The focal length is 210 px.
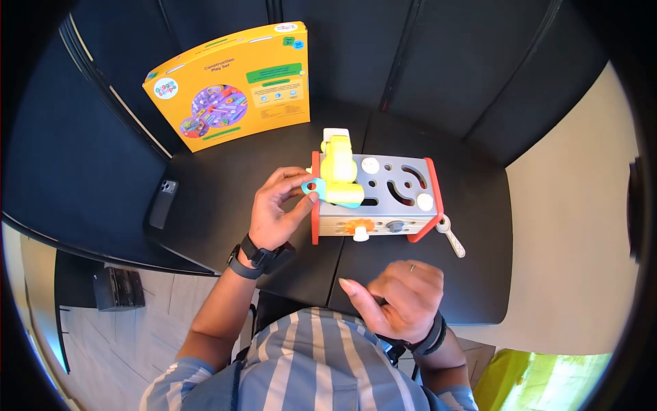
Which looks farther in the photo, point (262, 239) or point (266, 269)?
point (266, 269)

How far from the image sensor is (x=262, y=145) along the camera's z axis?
574mm

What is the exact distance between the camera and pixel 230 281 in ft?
1.031

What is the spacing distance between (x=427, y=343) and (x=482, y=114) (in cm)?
79.9

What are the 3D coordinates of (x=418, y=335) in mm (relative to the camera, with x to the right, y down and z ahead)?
(118, 155, 209)

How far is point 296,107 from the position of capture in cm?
52.5

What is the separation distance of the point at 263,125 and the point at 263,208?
36.7 cm

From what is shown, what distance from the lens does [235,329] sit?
33.1 cm

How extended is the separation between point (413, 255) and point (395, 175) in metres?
0.245

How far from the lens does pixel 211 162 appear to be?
54.9 cm

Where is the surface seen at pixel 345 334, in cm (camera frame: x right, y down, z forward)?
(4.2, 23.2, 34.9)

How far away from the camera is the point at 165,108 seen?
365 millimetres

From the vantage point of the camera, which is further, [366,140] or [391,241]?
[366,140]

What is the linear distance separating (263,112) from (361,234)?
0.412 metres

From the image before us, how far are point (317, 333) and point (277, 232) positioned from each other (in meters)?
0.215

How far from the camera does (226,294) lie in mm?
309

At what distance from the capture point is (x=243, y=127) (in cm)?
54.3

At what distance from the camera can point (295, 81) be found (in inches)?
17.42

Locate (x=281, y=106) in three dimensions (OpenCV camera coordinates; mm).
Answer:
(-113, -281, 512)

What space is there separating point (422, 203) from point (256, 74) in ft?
1.475

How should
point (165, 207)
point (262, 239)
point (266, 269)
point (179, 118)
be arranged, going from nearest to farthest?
1. point (262, 239)
2. point (266, 269)
3. point (179, 118)
4. point (165, 207)

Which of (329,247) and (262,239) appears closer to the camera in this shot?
(262,239)

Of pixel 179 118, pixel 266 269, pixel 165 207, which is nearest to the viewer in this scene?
pixel 266 269
